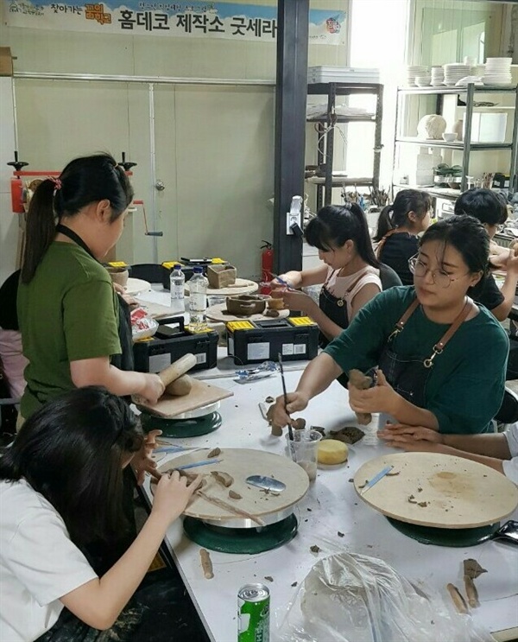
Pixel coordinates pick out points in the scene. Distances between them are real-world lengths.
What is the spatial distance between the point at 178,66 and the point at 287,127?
2038mm

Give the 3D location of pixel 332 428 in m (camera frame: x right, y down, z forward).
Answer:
(0.22, 0.33, 2.11)

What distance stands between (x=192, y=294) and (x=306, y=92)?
156 centimetres

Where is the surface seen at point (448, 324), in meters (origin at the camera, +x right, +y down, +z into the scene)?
(0.54, 0.01, 2.00)

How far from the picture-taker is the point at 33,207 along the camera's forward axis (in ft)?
6.16

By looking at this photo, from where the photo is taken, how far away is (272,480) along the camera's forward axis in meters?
1.59

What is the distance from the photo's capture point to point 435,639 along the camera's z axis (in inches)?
46.8

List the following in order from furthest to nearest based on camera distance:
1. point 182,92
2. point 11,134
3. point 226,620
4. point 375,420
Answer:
point 182,92 → point 11,134 → point 375,420 → point 226,620

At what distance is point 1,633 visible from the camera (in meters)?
1.28

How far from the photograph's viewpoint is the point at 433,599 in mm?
1291

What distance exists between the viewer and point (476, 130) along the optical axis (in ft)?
19.1

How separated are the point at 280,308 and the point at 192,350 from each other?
0.67 metres

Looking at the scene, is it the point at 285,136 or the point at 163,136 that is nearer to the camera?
the point at 285,136

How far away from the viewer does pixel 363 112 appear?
19.0ft

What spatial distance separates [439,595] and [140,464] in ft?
2.58

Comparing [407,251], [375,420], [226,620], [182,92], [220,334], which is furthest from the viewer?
[182,92]

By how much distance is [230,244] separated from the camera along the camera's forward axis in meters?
6.27

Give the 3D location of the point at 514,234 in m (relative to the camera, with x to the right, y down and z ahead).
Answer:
(1.81, -0.61, 4.93)

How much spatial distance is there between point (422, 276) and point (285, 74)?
8.02ft

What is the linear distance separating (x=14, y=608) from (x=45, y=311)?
2.57 ft

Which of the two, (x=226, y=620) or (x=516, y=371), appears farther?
(x=516, y=371)

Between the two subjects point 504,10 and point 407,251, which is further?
point 504,10

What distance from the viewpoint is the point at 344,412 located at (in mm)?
2232
